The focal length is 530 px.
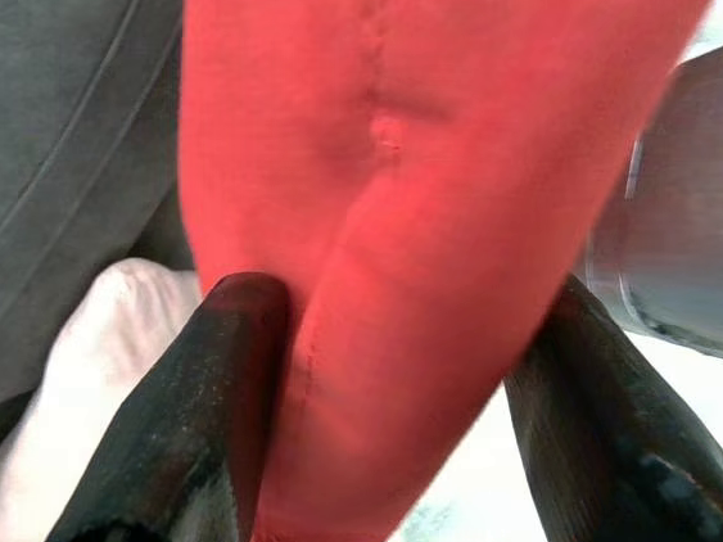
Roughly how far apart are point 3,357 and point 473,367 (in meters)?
0.428

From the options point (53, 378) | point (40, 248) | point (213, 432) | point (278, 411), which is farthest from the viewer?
point (53, 378)

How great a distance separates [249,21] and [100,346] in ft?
1.377

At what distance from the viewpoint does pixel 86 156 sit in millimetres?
359

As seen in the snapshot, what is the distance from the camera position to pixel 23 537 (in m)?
0.440

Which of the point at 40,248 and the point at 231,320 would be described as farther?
the point at 40,248

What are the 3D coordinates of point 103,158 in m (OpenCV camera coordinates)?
(-0.186, -0.081, 0.370)

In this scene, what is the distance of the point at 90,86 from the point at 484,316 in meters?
0.357

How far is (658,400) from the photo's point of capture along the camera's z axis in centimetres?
6.2

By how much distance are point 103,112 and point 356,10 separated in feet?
1.136

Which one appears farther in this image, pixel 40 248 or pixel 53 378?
pixel 53 378

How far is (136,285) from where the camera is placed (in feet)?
1.471

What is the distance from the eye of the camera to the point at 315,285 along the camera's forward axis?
0.275 ft

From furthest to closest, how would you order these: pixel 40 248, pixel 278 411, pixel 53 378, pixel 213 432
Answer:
1. pixel 53 378
2. pixel 40 248
3. pixel 278 411
4. pixel 213 432

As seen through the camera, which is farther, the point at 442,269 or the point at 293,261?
the point at 293,261

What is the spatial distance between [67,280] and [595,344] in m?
0.426

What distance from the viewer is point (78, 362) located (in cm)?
42.6

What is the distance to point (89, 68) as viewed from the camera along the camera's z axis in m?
0.332

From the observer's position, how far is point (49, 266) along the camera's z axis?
0.381 metres

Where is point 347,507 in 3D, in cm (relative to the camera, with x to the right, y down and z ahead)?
(-0.2, 3.8, 8.4)

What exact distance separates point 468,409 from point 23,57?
1.176 ft

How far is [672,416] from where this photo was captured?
0.199ft

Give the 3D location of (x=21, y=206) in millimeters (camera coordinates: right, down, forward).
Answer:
(-228, -43, 342)
